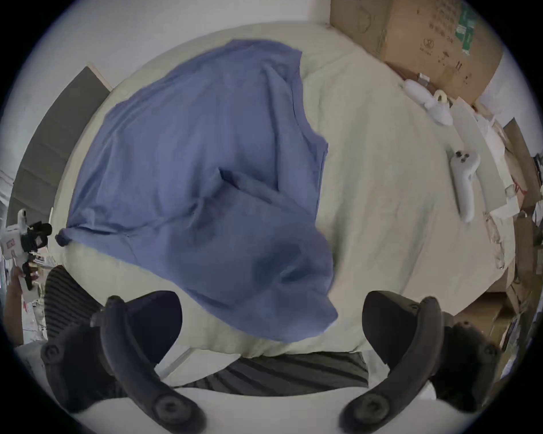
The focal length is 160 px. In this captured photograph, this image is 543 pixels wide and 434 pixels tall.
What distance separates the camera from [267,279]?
144mm

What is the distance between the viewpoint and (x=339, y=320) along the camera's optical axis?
0.430ft

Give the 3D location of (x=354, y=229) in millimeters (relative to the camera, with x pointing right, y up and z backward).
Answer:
(82, -13, -149)

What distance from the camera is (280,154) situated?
173 mm

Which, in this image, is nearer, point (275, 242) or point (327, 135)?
point (275, 242)

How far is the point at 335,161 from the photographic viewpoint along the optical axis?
167 mm

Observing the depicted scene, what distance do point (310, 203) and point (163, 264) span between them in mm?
176

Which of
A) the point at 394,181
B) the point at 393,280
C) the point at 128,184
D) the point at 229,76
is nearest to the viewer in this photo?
the point at 393,280

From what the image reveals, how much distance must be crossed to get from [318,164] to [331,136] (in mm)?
48

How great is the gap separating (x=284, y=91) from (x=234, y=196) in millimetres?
183

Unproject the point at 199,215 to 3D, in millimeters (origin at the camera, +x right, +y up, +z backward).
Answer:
(-79, 2, -166)

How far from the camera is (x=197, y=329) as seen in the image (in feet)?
0.45

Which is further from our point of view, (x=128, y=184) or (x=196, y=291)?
(x=128, y=184)

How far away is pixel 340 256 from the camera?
14.6 cm

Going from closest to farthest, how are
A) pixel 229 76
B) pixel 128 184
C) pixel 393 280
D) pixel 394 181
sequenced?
1. pixel 393 280
2. pixel 394 181
3. pixel 128 184
4. pixel 229 76

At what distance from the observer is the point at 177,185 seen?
0.580 ft

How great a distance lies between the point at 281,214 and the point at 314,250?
0.157 ft

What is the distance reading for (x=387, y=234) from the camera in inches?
5.67

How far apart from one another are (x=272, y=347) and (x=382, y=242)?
0.15m

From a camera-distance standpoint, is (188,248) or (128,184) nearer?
(188,248)

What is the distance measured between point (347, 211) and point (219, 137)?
6.95 inches

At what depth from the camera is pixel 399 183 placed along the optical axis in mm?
154

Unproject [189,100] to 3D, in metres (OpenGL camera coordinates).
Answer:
(-0.149, 0.213, -0.221)
